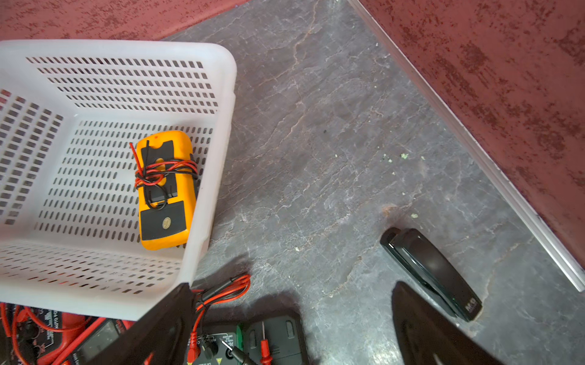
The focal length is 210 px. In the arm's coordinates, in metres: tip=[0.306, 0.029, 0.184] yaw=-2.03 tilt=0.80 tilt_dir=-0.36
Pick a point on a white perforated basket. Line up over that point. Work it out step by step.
White perforated basket: at (227, 94)
Going straight down, the gripper lands at: (303, 270)
Error right in the picture ≈ -0.073 m
Error up in the picture ≈ 0.164 m
Picture right, in the arm's axes = (cos(yaw), sin(yaw)) = (cos(-2.03), sin(-2.03)) = (-0.443, -0.896)
Picture up, in the arm's axes = (-sin(yaw), cos(yaw)) = (0.896, -0.443)
Move = error right × picture right + error up × picture up = -0.073 × (-0.443, -0.896) + 0.164 × (0.896, -0.443) = (0.179, -0.007) m
Goal = tip + move = (0.306, 0.029) + (0.179, -0.007) = (0.485, 0.022) m
Length of the move = √(0.179² + (-0.007)²) = 0.179 m
Lined up already (within 0.02 m)? 0.179 ≥ 0.02, so no
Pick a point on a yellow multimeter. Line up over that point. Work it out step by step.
Yellow multimeter: at (165, 190)
Going straight down, the gripper lands at: (303, 270)
Error right in the picture ≈ -0.165 m
Error up in the picture ≈ 0.085 m
Picture right, in the arm's axes = (cos(yaw), sin(yaw)) = (cos(-2.03), sin(-2.03)) = (-0.443, -0.896)
Picture up, in the arm's axes = (-sin(yaw), cos(yaw)) = (0.896, -0.443)
Move = error right × picture right + error up × picture up = -0.165 × (-0.443, -0.896) + 0.085 × (0.896, -0.443) = (0.149, 0.110) m
Goal = tip + move = (0.306, 0.029) + (0.149, 0.110) = (0.455, 0.139) m
Length of the move = √(0.149² + 0.110²) = 0.185 m
Lined up already (within 0.02 m)? 0.185 ≥ 0.02, so no
